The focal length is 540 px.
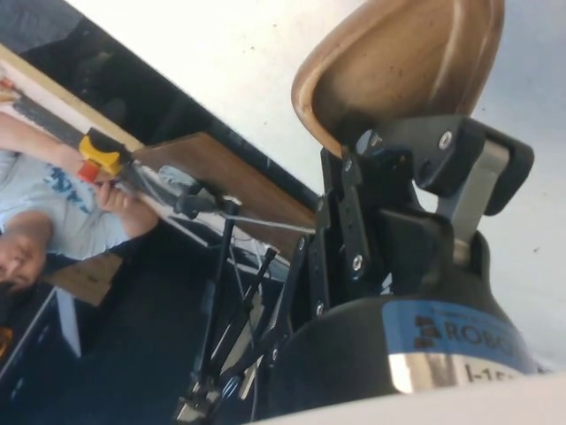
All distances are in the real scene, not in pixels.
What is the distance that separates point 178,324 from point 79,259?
108.6cm

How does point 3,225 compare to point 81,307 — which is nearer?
point 3,225

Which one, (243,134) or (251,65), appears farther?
(243,134)

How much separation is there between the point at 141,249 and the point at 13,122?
184.3 centimetres

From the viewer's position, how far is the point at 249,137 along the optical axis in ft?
1.877

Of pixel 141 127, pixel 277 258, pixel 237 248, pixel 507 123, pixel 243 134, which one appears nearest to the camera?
pixel 507 123

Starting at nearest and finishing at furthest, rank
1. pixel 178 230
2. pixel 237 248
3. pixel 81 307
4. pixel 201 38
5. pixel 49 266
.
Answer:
pixel 201 38, pixel 237 248, pixel 178 230, pixel 49 266, pixel 81 307

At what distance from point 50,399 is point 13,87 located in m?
2.444

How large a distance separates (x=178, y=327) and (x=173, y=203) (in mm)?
1623

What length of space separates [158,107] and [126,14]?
752mm

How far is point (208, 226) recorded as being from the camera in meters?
1.469

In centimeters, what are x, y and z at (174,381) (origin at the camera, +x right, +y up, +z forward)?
(-51.4, -74.3, 252.3)

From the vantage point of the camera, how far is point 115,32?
0.496 metres

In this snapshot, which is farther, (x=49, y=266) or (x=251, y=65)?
(x=49, y=266)

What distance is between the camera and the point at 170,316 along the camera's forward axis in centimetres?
276.3

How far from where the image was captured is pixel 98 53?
1.198 metres

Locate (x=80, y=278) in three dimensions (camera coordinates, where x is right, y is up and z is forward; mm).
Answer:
(-1064, -295, 2825)

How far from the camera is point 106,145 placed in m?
1.087

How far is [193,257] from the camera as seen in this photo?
286.9 cm

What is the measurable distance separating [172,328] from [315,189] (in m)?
2.252

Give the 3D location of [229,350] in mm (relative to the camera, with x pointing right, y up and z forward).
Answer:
(-105, -245, 1028)

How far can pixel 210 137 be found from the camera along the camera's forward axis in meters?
0.775

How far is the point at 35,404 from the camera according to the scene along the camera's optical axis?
3.115 m
